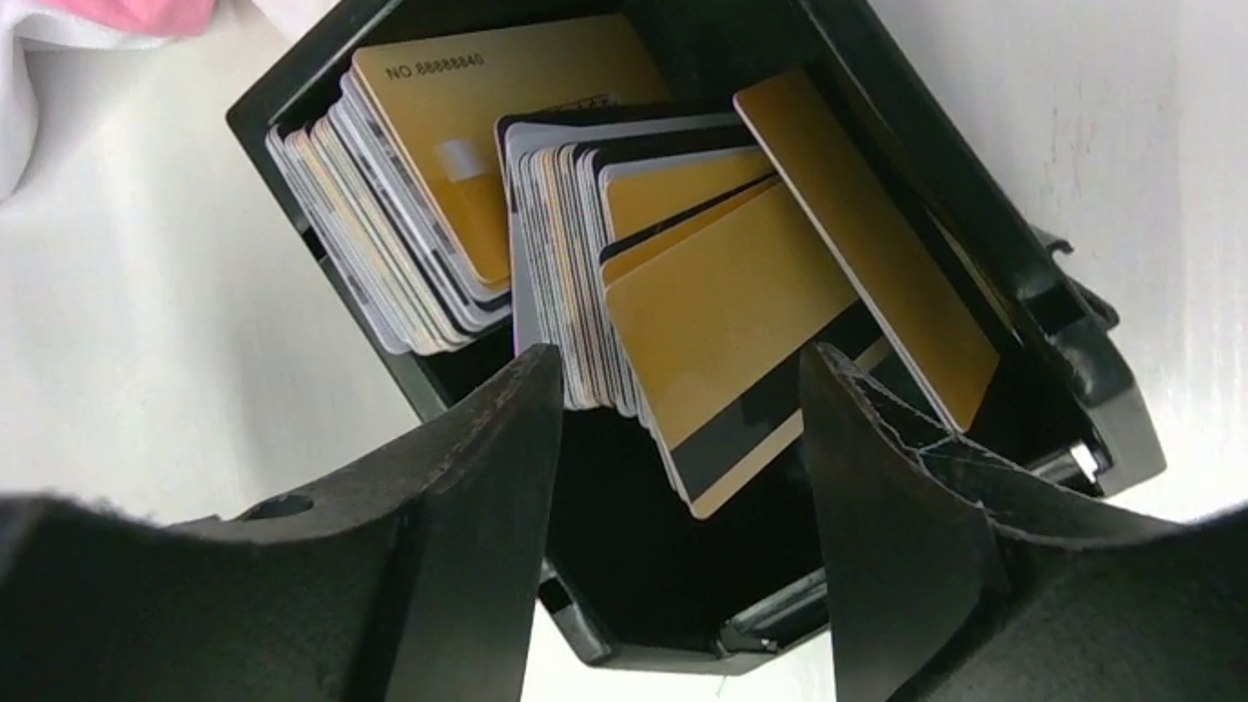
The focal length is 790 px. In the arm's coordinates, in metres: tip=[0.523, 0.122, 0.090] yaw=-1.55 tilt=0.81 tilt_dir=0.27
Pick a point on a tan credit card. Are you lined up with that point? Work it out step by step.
Tan credit card: at (452, 80)
Going straight down, the gripper lands at: (691, 347)
Error right in the picture ≈ -0.053 m
Error up in the picture ≈ 0.054 m
Picture right, in the arm's axes = (cos(yaw), sin(yaw)) = (cos(-1.55), sin(-1.55)) = (0.021, -1.000)
Picture up, in the arm's axes = (-sin(yaw), cos(yaw)) = (1.000, 0.021)
Move = error right * picture right + error up * picture up = -0.053 * (0.021, -1.000) + 0.054 * (1.000, 0.021) = (0.053, 0.054) m
Target = tip + move = (0.523, 0.122) + (0.053, 0.054) = (0.576, 0.176) m
Length of the move = sqrt(0.053^2 + 0.054^2) = 0.076 m
Lined up (within 0.02 m)? 0.076 >= 0.02, so no
